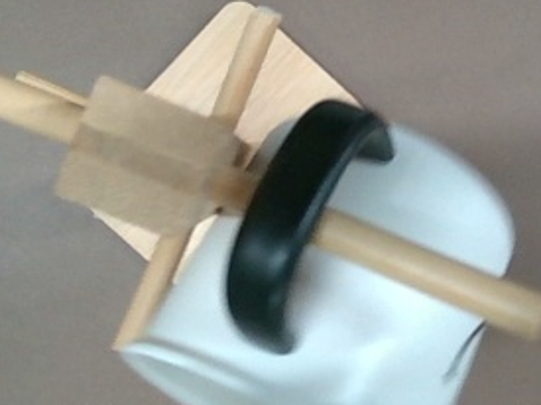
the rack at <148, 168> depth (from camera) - 0.15 m
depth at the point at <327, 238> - 0.17 m
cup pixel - <355, 360>
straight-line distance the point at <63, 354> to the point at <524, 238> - 0.30 m
